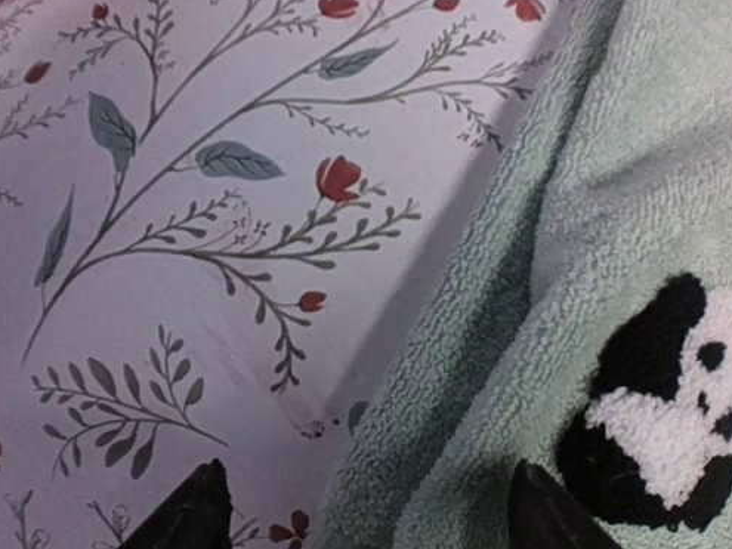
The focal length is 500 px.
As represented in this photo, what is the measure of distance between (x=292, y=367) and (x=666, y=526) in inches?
3.75

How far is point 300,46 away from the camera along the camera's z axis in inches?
4.99

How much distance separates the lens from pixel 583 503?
0.095 metres

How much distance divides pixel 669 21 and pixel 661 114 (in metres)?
0.027

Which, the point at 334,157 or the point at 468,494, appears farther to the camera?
the point at 334,157

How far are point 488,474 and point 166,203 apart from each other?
0.099m

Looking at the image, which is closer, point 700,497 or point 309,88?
point 700,497

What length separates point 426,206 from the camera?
12.1 centimetres

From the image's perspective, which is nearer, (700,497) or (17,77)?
(700,497)

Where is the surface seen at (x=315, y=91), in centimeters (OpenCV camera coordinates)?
(-1.3, -4.8, 12.5)

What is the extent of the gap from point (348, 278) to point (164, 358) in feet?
0.162

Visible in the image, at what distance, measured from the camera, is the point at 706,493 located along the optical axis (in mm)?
90

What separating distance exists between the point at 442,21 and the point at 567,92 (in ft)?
0.135

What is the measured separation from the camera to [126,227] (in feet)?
0.396

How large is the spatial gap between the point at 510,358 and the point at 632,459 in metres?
0.035

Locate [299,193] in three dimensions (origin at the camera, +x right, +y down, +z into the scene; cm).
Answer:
(-1.6, -2.0, 12.2)

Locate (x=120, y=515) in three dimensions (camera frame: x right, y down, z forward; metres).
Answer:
(-0.063, 0.064, 0.111)

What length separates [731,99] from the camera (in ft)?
0.368

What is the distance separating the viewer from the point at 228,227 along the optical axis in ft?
0.395

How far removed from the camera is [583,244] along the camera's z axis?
10.0 centimetres

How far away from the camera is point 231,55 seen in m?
0.127
